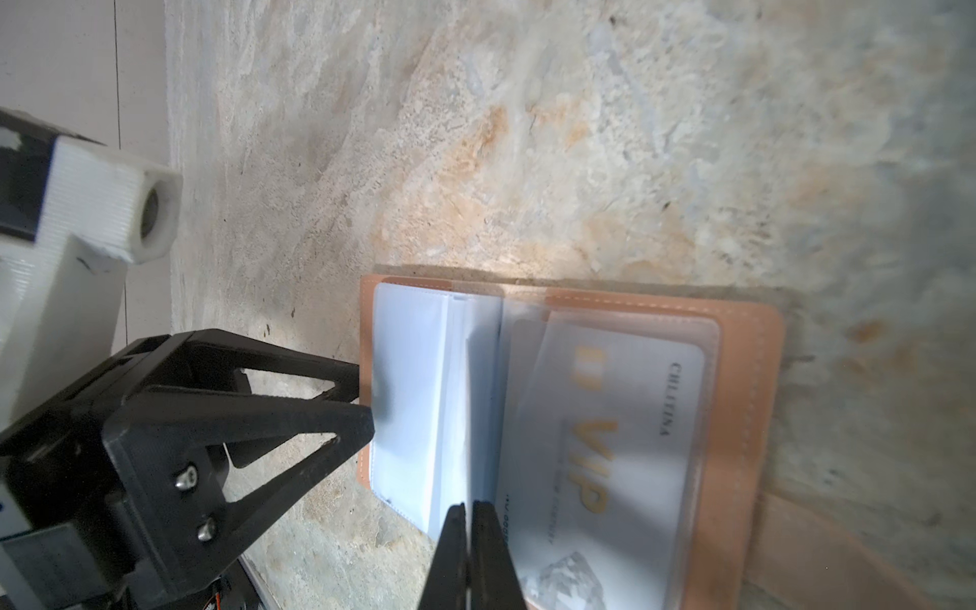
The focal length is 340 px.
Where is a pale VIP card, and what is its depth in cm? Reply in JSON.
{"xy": [601, 401], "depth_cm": 10.0}
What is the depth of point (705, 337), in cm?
8.5
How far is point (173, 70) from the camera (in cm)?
44.8
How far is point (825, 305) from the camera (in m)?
0.076
